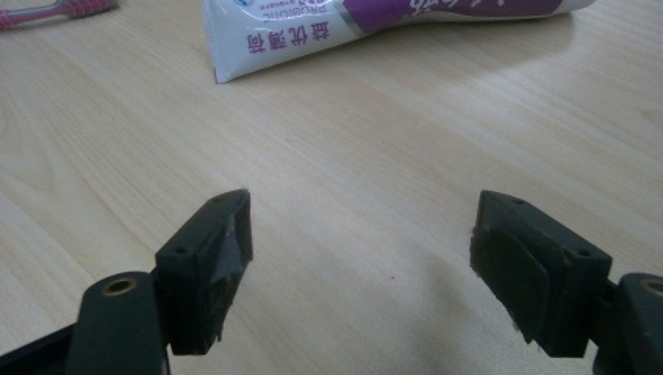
Q: What's the distance to pixel column 432, row 102 from the camera position (cm)?
A: ~16.1 centimetres
Q: What's the distance to pixel column 377, row 110 from the camera position (cm)?
A: ~16.0 centimetres
Q: What's the distance to pixel column 218, row 74 from the camera position (cm)?
A: ~16.9 centimetres
Q: What's the distance to pixel column 169, row 108 from the camera position (cm)?
A: ~16.4 centimetres
